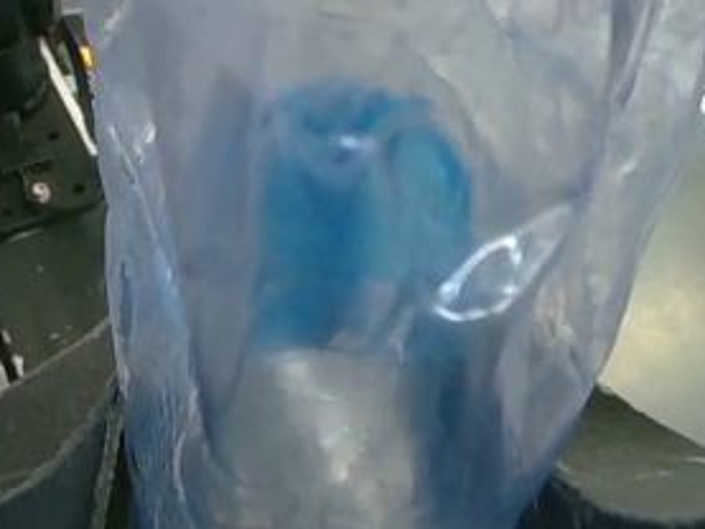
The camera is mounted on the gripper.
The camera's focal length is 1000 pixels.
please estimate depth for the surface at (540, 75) Depth: 6.6 centimetres.
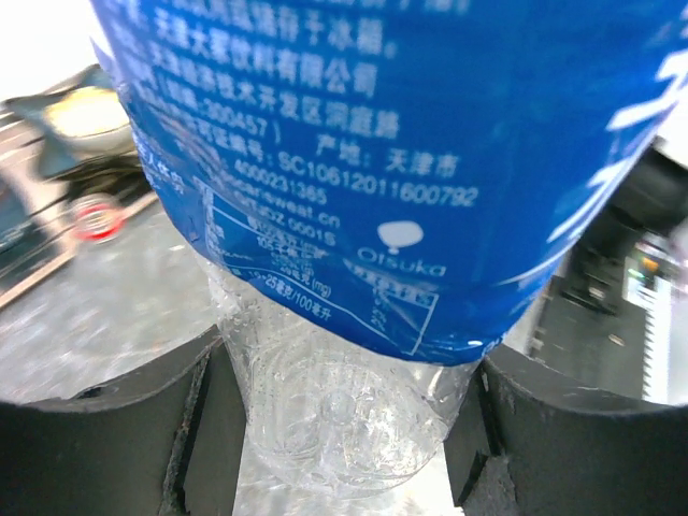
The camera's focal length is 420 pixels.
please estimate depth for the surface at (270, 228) Depth: 6.6 centimetres.
